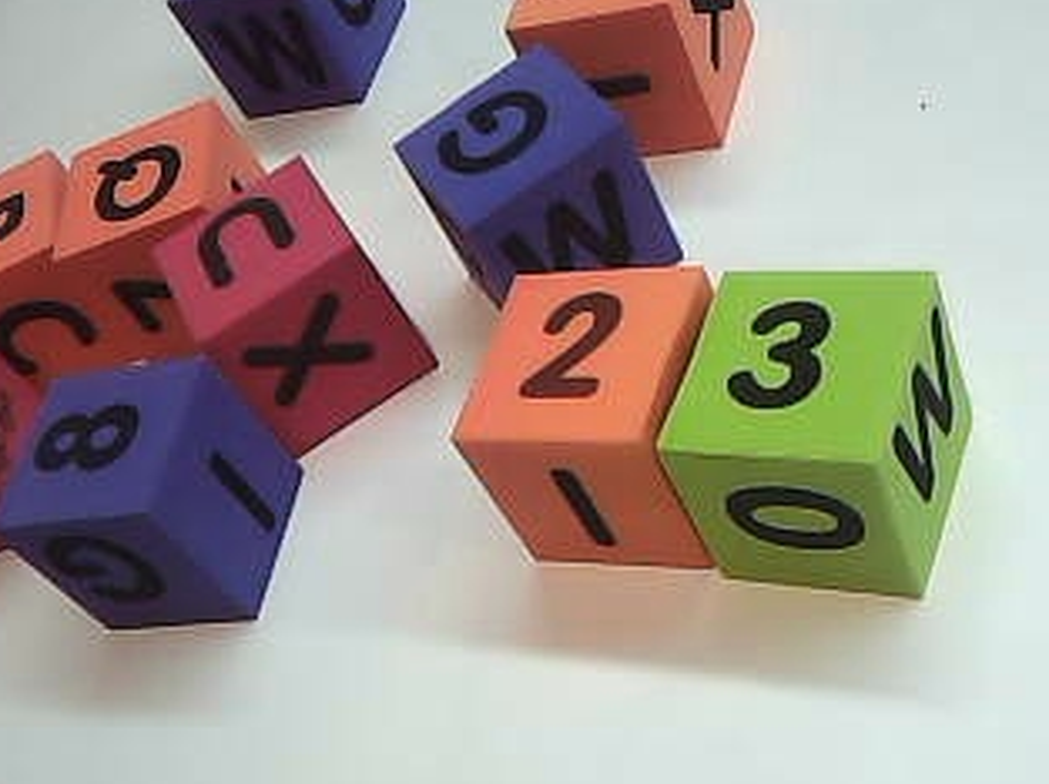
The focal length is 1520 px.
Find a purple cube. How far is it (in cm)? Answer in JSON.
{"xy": [145, 500], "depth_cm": 37.1}
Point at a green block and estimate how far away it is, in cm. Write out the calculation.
Location: (816, 433)
Edges: (799, 584), (832, 271)
Apparent size = sqrt((832 - 799)^2 + (584 - 271)^2) = 315 px
Actual size ≈ 6.9 cm
Depth = focal length * actual size / apparent size = 1520 * 6.9 / 315 = 33.3 cm
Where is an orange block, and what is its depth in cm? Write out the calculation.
Location: (578, 383)
Edges: (581, 273), (581, 561)
Apparent size = 561 - 273 = 288 px
Actual size ≈ 6.9 cm
Depth = focal length * actual size / apparent size = 1520 * 6.9 / 288 = 36.4 cm
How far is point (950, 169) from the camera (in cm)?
40.6
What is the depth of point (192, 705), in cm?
40.1
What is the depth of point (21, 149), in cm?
59.5
